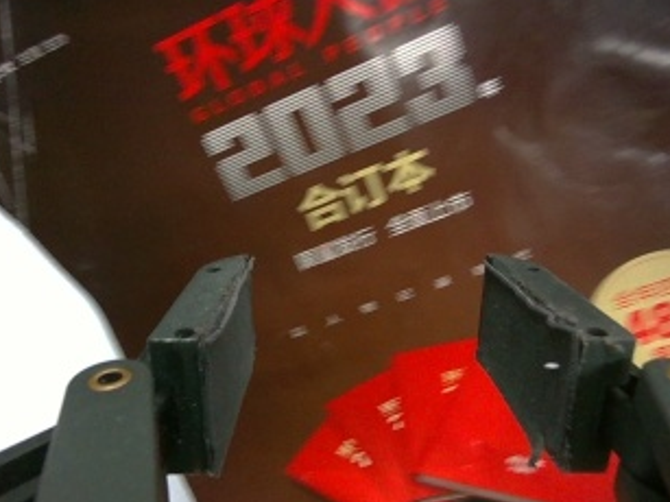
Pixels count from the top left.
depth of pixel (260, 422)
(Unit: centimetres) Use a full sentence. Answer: In camera coordinates, pixel (260, 422) has a depth of 18.3 centimeters.
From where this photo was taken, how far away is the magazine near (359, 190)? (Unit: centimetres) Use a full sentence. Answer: The camera sees the magazine near (359, 190) at a depth of 15.4 centimeters.
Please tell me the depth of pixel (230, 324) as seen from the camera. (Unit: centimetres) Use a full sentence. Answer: Measured from the camera, pixel (230, 324) is 7.9 centimeters away.
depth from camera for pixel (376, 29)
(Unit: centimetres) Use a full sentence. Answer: The camera sees pixel (376, 29) at a depth of 13.9 centimeters.
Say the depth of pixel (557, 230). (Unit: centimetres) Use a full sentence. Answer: The range from the camera to pixel (557, 230) is 15.8 centimeters.
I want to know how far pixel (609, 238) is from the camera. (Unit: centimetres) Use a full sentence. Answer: Pixel (609, 238) sits 15.8 centimeters from the camera.
